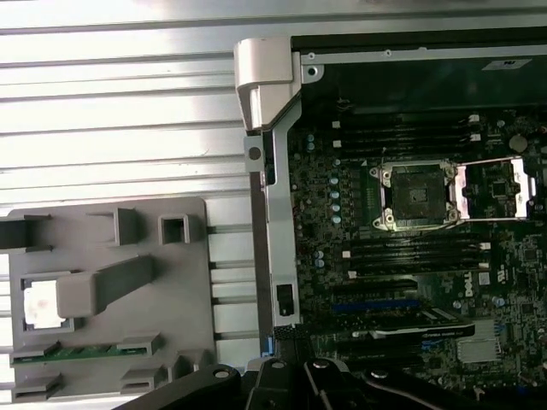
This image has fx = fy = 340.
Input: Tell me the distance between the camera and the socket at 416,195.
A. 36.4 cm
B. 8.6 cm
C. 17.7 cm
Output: A. 36.4 cm
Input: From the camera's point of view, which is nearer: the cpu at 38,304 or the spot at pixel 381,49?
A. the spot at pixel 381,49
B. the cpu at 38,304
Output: A. the spot at pixel 381,49
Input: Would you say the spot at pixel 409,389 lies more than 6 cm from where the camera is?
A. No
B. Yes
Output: B. Yes
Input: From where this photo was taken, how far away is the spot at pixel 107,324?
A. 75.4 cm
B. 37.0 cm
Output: B. 37.0 cm
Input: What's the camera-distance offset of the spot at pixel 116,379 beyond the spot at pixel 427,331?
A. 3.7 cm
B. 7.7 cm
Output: B. 7.7 cm
